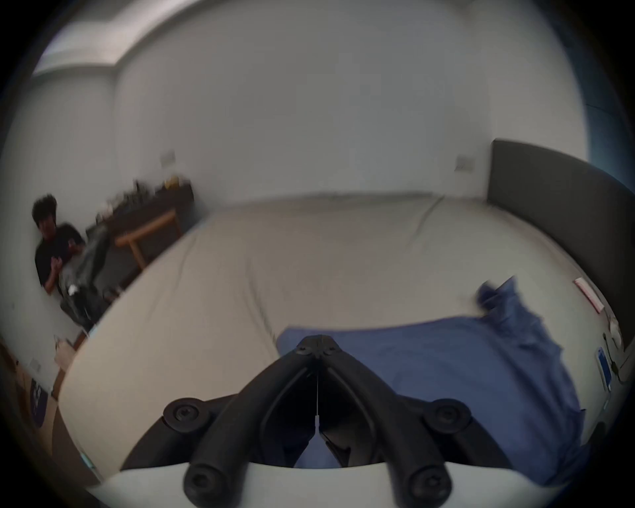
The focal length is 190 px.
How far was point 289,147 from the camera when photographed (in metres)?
1.02

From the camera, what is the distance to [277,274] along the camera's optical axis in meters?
0.48

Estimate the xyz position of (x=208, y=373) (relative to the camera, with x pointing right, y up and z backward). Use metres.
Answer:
(-0.189, -0.207, -0.248)

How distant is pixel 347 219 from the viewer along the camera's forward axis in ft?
2.46

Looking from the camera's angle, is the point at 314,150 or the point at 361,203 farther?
the point at 314,150

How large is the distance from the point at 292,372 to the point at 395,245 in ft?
1.80

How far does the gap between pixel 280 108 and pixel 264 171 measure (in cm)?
41.5

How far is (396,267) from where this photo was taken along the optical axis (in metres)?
0.46

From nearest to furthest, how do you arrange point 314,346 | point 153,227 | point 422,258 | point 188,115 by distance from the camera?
point 314,346 → point 422,258 → point 153,227 → point 188,115

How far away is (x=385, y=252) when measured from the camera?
52.6 centimetres

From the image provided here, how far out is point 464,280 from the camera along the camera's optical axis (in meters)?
0.38

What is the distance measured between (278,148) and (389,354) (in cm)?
117.5

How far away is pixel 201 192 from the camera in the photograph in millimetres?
1191

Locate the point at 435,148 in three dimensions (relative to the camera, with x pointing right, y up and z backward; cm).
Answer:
(76.9, 69.7, -94.0)

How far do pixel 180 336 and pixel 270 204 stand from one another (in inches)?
34.83

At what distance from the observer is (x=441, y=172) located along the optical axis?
3.343 feet

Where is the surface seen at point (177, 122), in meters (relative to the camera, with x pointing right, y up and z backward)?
(-1.021, 0.965, -0.880)

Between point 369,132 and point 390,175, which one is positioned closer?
point 369,132

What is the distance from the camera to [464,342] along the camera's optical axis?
0.805 ft

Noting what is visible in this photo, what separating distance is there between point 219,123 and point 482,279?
5.010 ft

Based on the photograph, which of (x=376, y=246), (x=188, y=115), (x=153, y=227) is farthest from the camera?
(x=188, y=115)

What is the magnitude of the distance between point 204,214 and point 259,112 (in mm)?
858

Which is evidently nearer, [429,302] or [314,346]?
[314,346]
